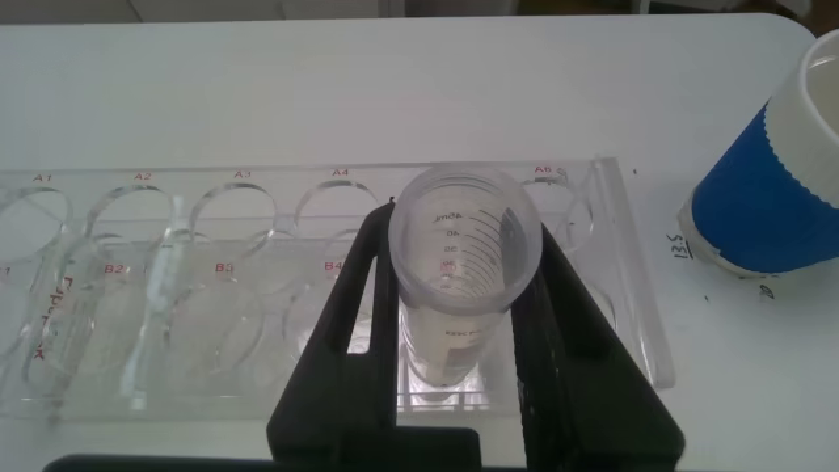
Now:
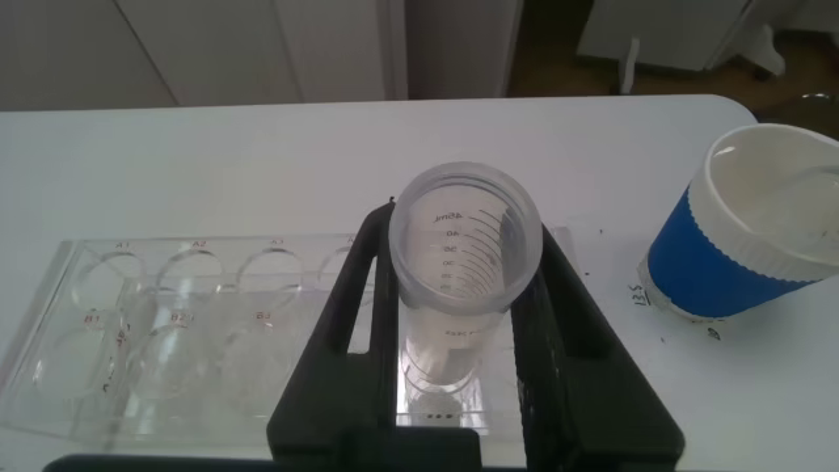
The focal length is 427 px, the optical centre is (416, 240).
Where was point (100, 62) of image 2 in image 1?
out of view
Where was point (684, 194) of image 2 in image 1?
[754, 121]
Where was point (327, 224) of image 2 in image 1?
[311, 162]
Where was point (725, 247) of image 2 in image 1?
[814, 184]
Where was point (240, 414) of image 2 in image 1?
[197, 391]
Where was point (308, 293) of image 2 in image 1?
[283, 240]
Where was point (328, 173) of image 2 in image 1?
[312, 102]
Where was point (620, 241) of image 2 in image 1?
[657, 184]
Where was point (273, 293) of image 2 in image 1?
[238, 239]
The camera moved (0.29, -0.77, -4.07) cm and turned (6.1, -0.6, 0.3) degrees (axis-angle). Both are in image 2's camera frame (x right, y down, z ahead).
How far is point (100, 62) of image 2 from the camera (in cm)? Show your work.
Match in image 1: out of view, so can't triangulate
Depth ~ 111.9 cm
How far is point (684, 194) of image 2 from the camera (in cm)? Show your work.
Match in image 1: (754, 121)
Lens distortion: small
Without the rotation = (754, 121) rotated by (-6.1, 0.6, -0.3) degrees = (753, 166)
Shift in x = 753 - 684 = 69 px
Pixels from centre = 753 - 416 = 337 px
Depth = (focal length * move right - pixels from centre * move ahead) / shift = (427 * 0.29 - 337 * (-4.07)) / 69 = (123.83 - (-1371.59)) / 69 = 1495.42 / 69 = 21.7 cm
